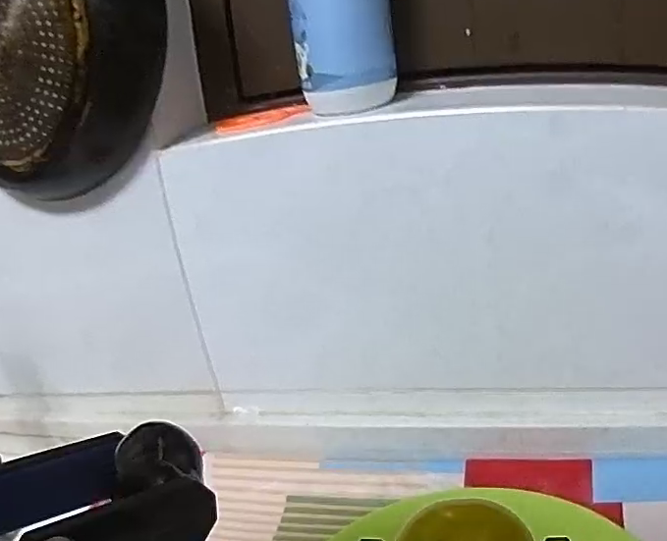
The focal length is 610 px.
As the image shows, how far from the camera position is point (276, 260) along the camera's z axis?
39.3 centimetres

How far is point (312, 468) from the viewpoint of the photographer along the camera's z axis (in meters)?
0.41

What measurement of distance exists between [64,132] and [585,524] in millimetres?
400

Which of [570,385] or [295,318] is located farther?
[295,318]

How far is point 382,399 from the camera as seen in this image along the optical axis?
1.343 feet

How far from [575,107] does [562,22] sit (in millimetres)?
85

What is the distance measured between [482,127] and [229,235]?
174mm

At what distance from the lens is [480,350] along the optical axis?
0.38 m

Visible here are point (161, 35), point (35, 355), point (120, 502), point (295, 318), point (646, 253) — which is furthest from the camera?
point (35, 355)

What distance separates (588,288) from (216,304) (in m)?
0.25

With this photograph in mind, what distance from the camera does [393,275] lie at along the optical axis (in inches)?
14.71

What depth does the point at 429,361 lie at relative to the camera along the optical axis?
0.39 metres

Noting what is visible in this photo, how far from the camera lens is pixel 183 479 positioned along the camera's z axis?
0.487ft

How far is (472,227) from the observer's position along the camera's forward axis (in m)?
0.35

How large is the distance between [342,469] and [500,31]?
31.4 centimetres

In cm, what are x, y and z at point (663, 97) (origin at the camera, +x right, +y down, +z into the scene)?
(18.6, -11.1, 31.0)

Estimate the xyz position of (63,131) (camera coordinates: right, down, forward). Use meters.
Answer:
(-0.174, -0.094, 0.355)

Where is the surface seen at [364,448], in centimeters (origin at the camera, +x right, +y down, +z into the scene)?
(2.0, 12.3, 41.0)

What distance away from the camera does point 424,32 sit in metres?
0.38

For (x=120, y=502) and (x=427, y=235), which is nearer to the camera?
(x=120, y=502)

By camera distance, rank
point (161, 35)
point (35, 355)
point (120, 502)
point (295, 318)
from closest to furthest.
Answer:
1. point (120, 502)
2. point (161, 35)
3. point (295, 318)
4. point (35, 355)

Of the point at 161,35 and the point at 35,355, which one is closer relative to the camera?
the point at 161,35

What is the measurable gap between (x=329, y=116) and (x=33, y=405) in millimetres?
388
